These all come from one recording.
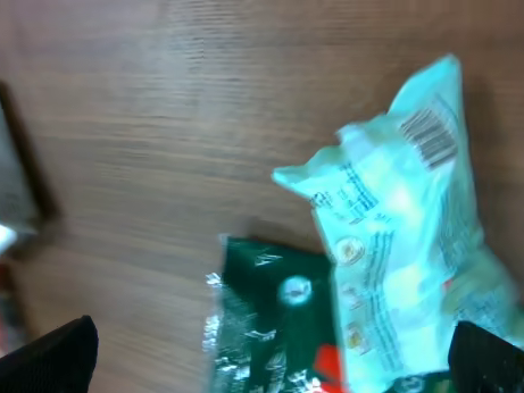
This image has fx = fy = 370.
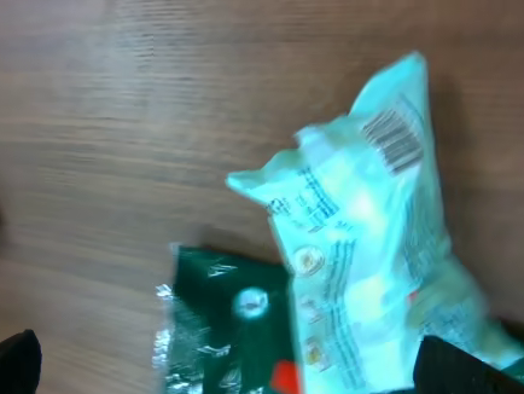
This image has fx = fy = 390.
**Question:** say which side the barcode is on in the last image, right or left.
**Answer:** right

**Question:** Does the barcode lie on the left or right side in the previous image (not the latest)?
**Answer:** right

